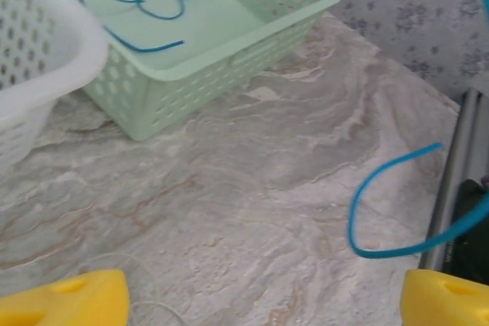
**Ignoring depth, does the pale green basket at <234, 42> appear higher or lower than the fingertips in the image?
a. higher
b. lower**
a. higher

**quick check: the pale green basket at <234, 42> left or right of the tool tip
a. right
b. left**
b. left

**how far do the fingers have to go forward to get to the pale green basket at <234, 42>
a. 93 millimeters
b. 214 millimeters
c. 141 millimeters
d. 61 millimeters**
b. 214 millimeters

